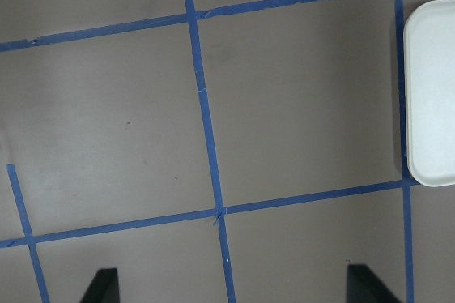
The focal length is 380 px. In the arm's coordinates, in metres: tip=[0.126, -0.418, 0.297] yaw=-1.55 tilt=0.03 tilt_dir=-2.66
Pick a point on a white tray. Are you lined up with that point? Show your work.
White tray: at (431, 30)
Spot straight below the gripper: (209, 151)
Gap right in the image ≈ 0.264 m
Gap up in the image ≈ 0.139 m
Image right, in the arm's axes = (cos(yaw), sin(yaw)) = (cos(-1.55), sin(-1.55)) = (0.021, -1.000)
Image up, in the arm's axes = (-sin(yaw), cos(yaw)) = (1.000, 0.021)
Move = gap right * image right + gap up * image up = 0.264 * (0.021, -1.000) + 0.139 * (1.000, 0.021) = (0.145, -0.261) m
Goal = tip + move = (0.126, -0.418) + (0.145, -0.261) = (0.271, -0.679) m
Length of the move = sqrt(0.145^2 + (-0.261)^2) = 0.299 m
Lined up (within 0.02 m)? 0.299 >= 0.02, so no
